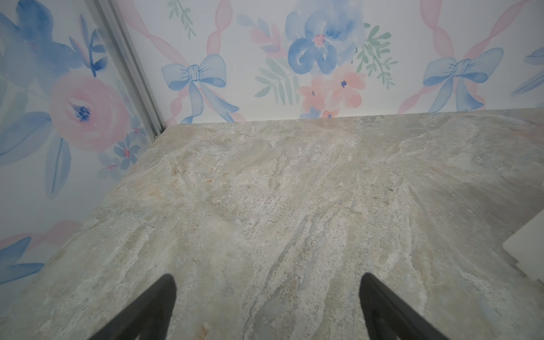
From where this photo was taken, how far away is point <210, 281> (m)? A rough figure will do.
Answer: 0.18 metres
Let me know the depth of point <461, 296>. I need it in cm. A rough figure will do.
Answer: 16 centimetres
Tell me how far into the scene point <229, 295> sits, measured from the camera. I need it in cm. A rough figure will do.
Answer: 17 centimetres
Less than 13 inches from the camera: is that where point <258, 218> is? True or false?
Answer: true
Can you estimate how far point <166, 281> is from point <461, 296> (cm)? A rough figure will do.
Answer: 23 centimetres
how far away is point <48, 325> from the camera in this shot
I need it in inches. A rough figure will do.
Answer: 6 inches
